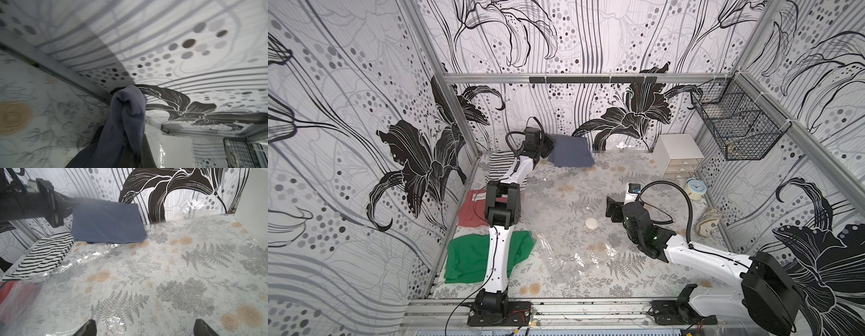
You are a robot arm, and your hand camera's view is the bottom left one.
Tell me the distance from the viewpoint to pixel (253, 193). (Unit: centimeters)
I'd estimate 30.0 cm.

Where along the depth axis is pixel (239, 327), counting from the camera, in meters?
0.194 m from the camera.

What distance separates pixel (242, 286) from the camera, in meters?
Roughly 0.237 m.

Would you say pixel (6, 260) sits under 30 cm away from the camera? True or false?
False

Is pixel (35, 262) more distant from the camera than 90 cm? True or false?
False

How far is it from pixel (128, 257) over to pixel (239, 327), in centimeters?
It's about 32.0 cm.

